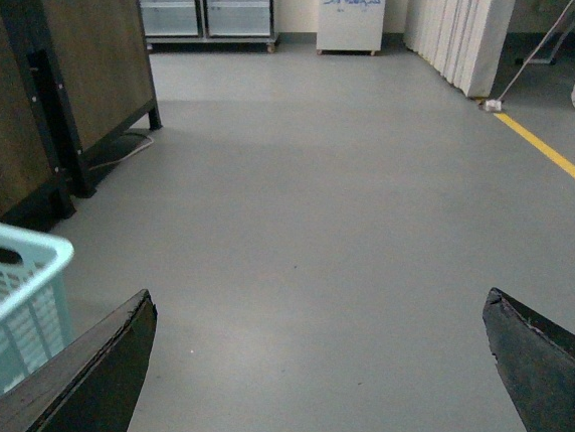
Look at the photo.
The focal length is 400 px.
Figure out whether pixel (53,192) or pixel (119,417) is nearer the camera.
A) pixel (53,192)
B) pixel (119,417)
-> B) pixel (119,417)
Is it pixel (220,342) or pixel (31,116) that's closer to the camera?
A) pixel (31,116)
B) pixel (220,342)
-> B) pixel (220,342)
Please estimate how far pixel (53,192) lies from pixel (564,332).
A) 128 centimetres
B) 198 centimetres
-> A) 128 centimetres
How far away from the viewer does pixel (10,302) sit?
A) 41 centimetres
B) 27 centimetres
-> A) 41 centimetres
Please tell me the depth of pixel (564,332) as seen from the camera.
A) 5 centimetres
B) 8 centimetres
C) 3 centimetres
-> B) 8 centimetres
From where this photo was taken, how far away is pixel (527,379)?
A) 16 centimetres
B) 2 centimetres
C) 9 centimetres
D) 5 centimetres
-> C) 9 centimetres
